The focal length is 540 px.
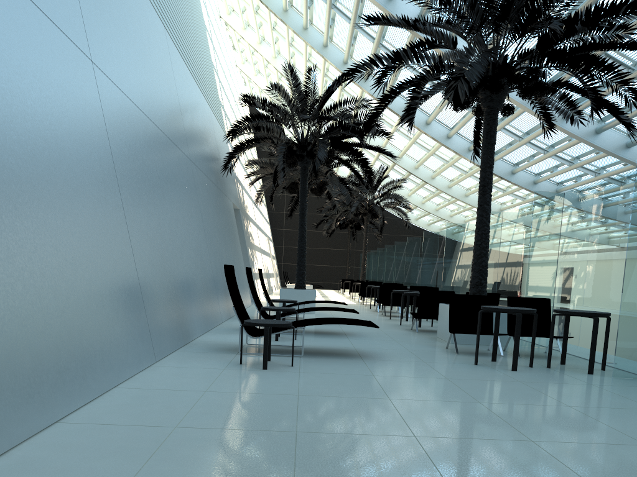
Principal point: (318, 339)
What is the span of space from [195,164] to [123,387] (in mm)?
7627

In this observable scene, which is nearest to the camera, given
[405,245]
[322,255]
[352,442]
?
[352,442]

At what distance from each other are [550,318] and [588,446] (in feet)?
17.7

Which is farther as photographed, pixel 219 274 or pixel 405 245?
pixel 405 245

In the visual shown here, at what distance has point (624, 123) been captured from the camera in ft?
31.1

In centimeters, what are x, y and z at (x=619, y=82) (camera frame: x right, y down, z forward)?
(507, -433, 912)

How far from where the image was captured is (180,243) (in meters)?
8.49

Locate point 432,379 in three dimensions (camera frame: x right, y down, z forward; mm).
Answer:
(1245, 438, 5949)

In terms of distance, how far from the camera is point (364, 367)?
6468 mm

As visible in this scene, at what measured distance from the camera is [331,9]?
1735 cm

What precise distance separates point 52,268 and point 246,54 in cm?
3138

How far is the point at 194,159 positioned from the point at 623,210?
26.1 feet

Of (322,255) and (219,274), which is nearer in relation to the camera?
(219,274)

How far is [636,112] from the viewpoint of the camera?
43.0 ft

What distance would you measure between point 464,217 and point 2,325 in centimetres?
3274

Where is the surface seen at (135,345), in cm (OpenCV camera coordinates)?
(-187, 7, 555)

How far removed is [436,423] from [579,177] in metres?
18.8

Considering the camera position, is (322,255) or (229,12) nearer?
(229,12)

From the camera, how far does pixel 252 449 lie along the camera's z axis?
330 cm

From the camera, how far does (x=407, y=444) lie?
3563 millimetres

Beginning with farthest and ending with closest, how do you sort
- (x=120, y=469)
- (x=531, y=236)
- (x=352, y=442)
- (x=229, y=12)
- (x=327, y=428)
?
(x=229, y=12) > (x=531, y=236) > (x=327, y=428) > (x=352, y=442) > (x=120, y=469)

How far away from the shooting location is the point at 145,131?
7.53 m

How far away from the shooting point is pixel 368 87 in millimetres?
20455
